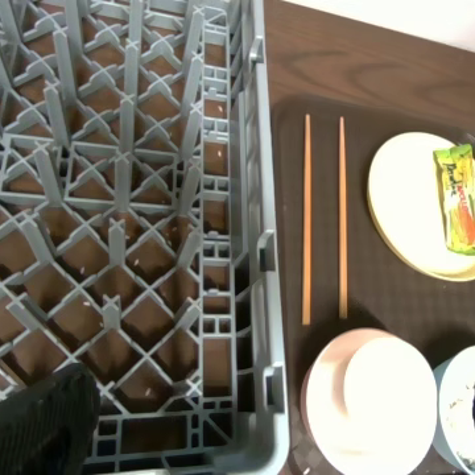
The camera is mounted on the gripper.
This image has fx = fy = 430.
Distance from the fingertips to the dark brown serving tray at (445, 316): 40.7 cm.
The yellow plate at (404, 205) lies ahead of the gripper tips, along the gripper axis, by 38.6 cm.
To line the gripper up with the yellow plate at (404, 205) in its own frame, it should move 14.1 cm to the right and 11.0 cm down.
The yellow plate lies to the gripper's right.
